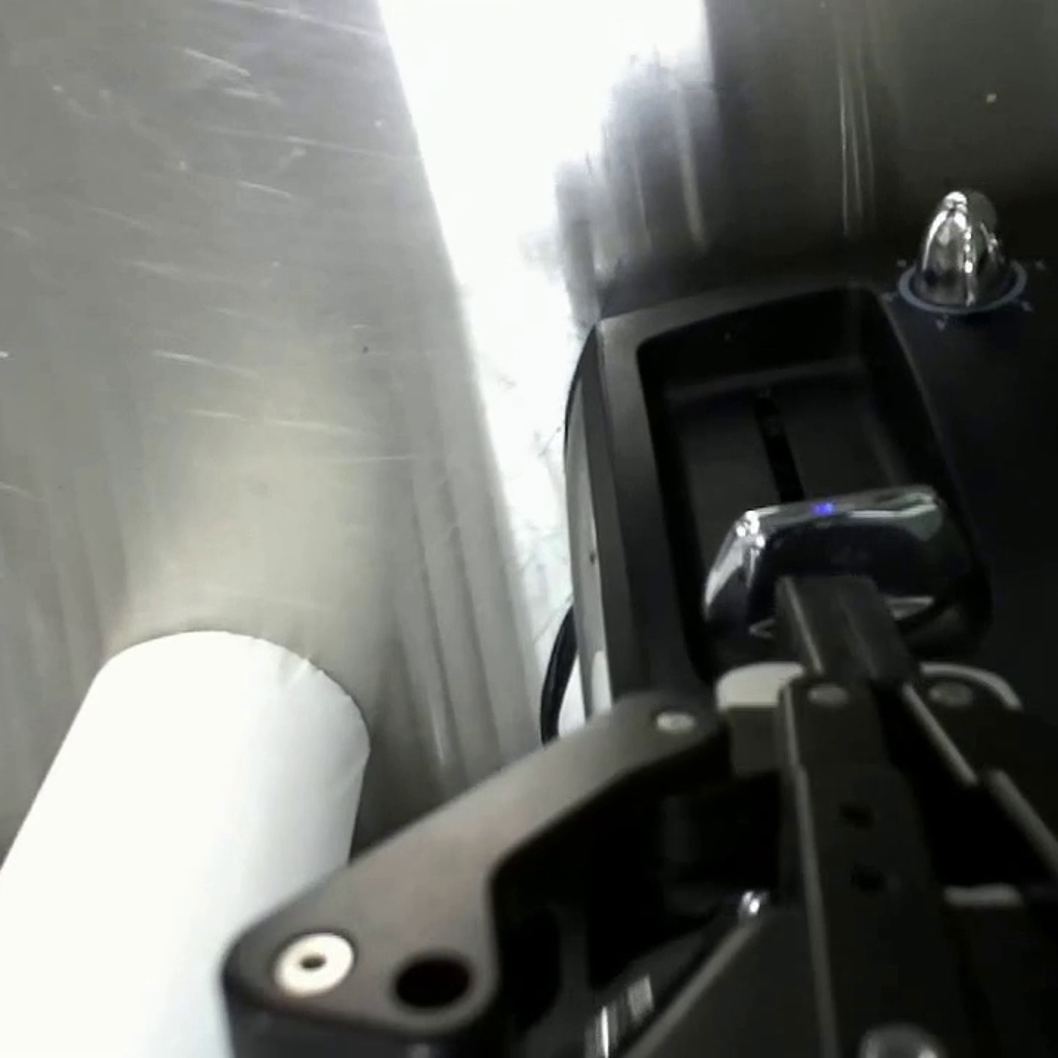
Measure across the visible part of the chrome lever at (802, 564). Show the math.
Real size ≈ 4.5 cm
Endpoints: (707, 576), (964, 546)
Size in pixels = √((964 - 707)² + (576 - 546)²) = 259 px
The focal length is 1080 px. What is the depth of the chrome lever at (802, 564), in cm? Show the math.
Depth = focal length × real size / size in pixels = 1080 × 4.5 / 259 = 18.8 cm
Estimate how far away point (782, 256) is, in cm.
27.8
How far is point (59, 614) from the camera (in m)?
0.329
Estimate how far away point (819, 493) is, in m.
0.231
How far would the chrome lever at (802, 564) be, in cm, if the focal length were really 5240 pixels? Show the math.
Depth = focal length × real size / size in pixels = 5240 × 4.5 / 259 = 91.0 cm
